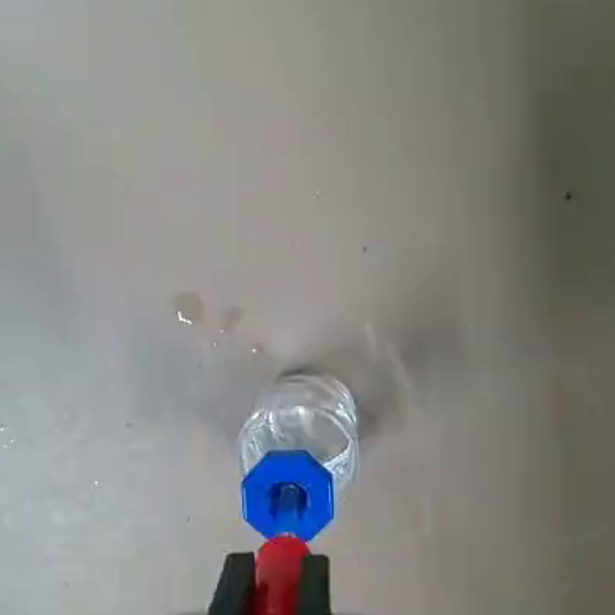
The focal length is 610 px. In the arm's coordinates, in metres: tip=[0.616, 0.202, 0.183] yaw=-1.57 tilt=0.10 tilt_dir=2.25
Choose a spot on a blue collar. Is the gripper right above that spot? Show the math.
Blue collar: pixel (287, 496)
Going straight down, the gripper lands at: (285, 564)
Gap right in the image ≈ -0.007 m
Gap up in the image ≈ -0.006 m (as if seen from straight overhead; perspective puts the point's pixel above the landing spot)
Image right, in the arm's axes = (cos(yaw), sin(yaw)) = (cos(-1.57), sin(-1.57)) = (0.001, -1.000)
Image up, in the arm's axes = (-sin(yaw), cos(yaw)) = (1.000, 0.001)
Move = gap right · image right + gap up · image up = -0.007 · (0.001, -1.000) + (-0.006) · (1.000, 0.001) = (-0.006, 0.007) m
Goal = tip + move = (0.616, 0.202) + (-0.006, 0.007) = (0.610, 0.209) m
Length of the move = √((-0.006)² + 0.007²) = 0.009 m
Lined up (within 0.02 m)? 0.009 < 0.02, so yes
